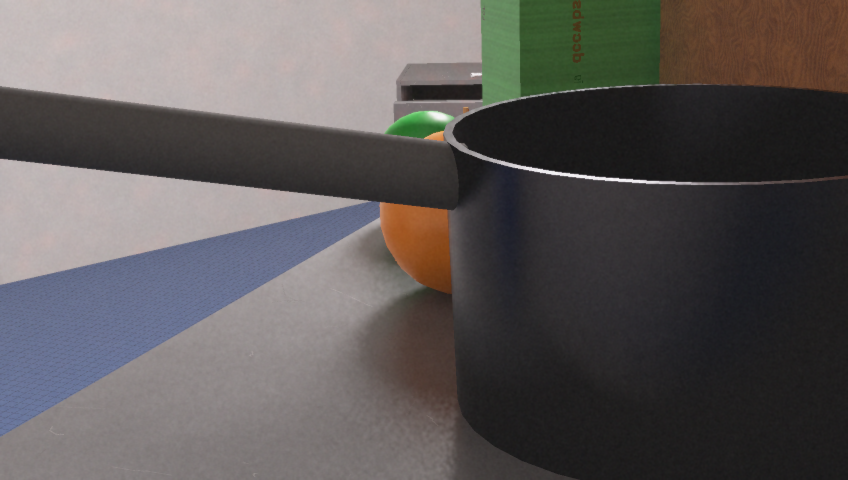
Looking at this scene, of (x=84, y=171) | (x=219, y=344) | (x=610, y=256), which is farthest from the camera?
(x=84, y=171)

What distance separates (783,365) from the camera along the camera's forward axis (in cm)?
40.1

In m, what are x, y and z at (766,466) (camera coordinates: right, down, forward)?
(0.100, 0.066, 0.410)

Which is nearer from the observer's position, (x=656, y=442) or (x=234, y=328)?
(x=656, y=442)

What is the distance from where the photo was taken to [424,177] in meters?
0.444

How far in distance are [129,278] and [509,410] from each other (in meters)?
3.261

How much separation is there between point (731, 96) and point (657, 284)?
16.8cm

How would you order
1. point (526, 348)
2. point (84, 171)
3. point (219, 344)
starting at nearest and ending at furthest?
point (526, 348)
point (219, 344)
point (84, 171)

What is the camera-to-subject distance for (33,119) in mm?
419

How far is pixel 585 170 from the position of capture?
54.8 cm

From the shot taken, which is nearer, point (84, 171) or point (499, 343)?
point (499, 343)

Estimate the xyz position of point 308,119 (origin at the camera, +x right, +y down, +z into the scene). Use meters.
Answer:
(-0.338, -0.353, 4.113)

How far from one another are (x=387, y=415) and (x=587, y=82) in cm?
32.4

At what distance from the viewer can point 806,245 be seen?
0.391m

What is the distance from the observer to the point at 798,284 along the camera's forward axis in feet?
1.293

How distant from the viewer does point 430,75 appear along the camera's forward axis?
196.9 cm

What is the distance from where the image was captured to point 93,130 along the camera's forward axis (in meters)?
0.423

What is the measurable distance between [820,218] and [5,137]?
23.8 cm

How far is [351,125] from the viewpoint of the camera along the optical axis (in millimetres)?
4219

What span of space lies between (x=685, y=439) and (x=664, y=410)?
1.1 centimetres

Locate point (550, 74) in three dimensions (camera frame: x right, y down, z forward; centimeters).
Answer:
(6.7, -8.8, 74.5)

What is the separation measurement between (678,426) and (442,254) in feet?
0.610
